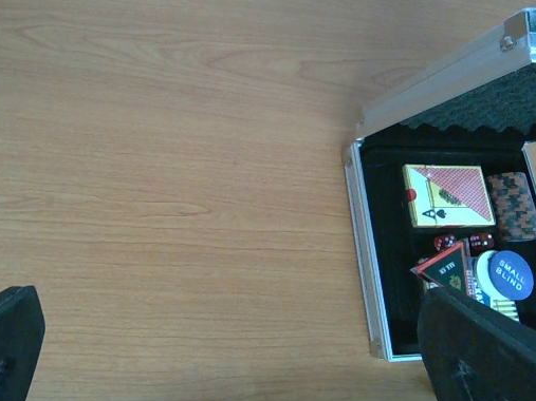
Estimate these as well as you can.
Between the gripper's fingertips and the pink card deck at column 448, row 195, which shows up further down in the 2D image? the gripper's fingertips
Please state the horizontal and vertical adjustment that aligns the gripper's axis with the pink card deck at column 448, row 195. right 225 mm / down 137 mm
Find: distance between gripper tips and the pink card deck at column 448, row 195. roughly 398 mm
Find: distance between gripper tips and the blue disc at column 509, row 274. roughly 414 mm
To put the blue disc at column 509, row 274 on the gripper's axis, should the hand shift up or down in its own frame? down
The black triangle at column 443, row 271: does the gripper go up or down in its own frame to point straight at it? down
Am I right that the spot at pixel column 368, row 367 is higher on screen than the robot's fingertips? no
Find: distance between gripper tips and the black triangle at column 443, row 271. roughly 366 mm
